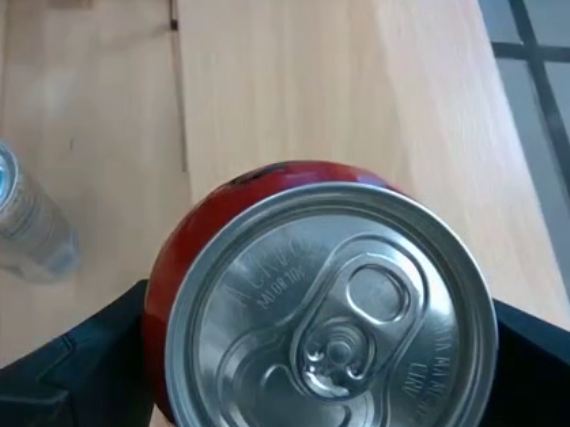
Is the separation between the red can at pixel (324, 333) and the tool tip below 7.6 centimetres? (yes/no) Yes.
